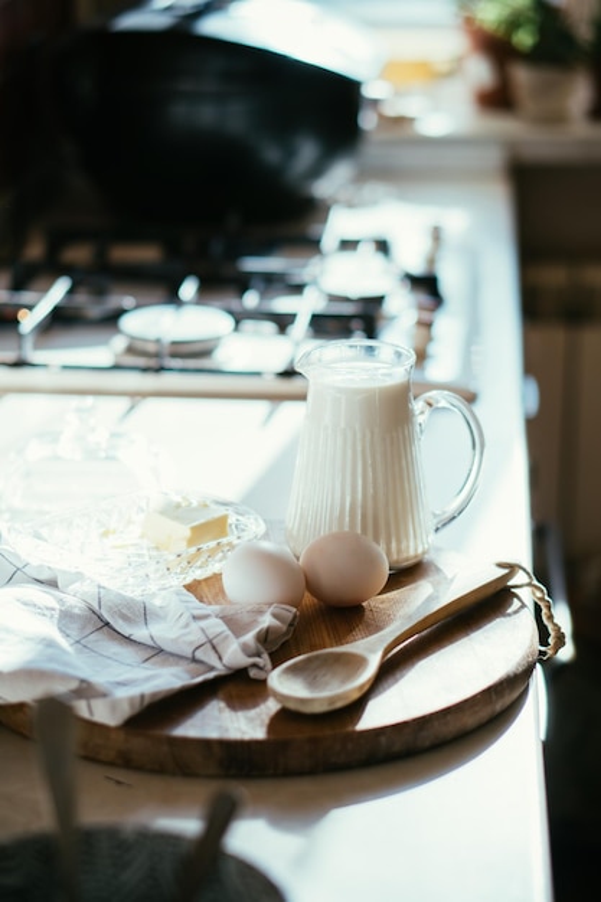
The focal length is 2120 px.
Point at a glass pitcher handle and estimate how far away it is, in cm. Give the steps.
Position in the image: (476, 448)
Edges: (446, 391), (457, 516)
Size in the image = sqrt((457 - 446)**2 + (516 - 391)**2) = 125 px
Actual size ~ 9.0 cm
Distance from the camera = focal length * actual size / size in the image = 2120 * 9.0 / 125 = 152.6 cm
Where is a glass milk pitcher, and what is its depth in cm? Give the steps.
Position in the image: (369, 450)
Edges: (358, 340), (392, 568)
Size in the image = sqrt((392 - 358)**2 + (568 - 340)**2) = 231 px
Actual size ~ 15.8 cm
Distance from the camera = focal length * actual size / size in the image = 2120 * 15.8 / 231 = 145.0 cm
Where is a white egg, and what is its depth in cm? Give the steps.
Position in the image: (343, 568)
Edges: (300, 564), (388, 572)
Size in the image = sqrt((388 - 300)**2 + (572 - 564)**2) = 88 px
Actual size ~ 5.8 cm
Distance from the camera = focal length * actual size / size in the image = 2120 * 5.8 / 88 = 139.7 cm
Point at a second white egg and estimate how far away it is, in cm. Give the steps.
Position in the image: (263, 575)
Edges: (222, 569), (304, 582)
Size in the image = sqrt((304 - 222)**2 + (582 - 569)**2) = 83 px
Actual size ~ 5.4 cm
Distance from the camera = focal length * actual size / size in the image = 2120 * 5.4 / 83 = 137.9 cm
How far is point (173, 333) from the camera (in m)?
1.987
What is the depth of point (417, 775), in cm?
127.0
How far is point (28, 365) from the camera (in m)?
1.937
